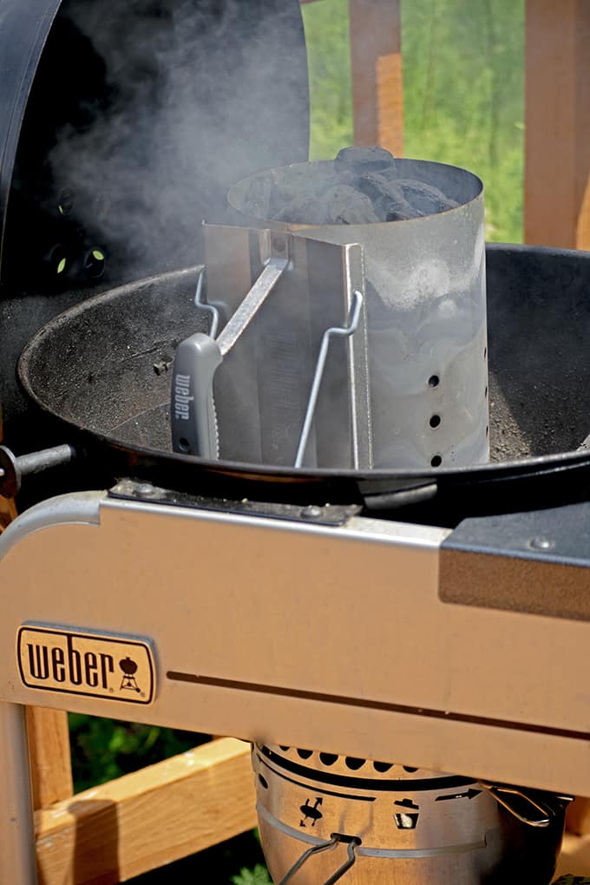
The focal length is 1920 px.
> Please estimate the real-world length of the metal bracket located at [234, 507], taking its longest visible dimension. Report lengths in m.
0.16 m
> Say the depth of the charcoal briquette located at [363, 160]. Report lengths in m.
1.50 m
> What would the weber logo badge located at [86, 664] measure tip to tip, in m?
0.09 m
